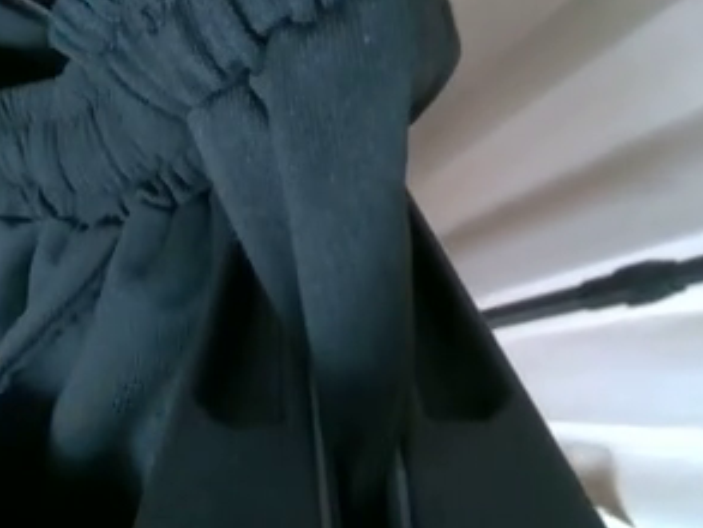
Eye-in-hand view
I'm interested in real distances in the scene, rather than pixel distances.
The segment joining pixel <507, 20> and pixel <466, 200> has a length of 30.4 cm.
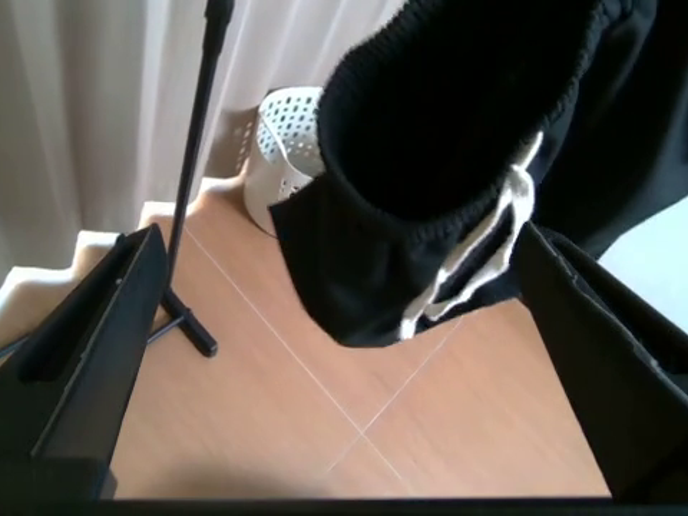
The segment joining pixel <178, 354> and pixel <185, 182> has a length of 49.5 cm.
